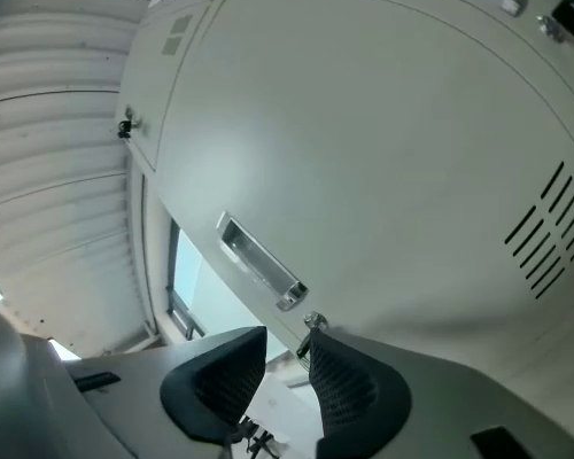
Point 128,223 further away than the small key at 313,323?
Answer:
yes
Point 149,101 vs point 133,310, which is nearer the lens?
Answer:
point 149,101
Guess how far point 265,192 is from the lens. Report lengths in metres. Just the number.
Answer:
0.130
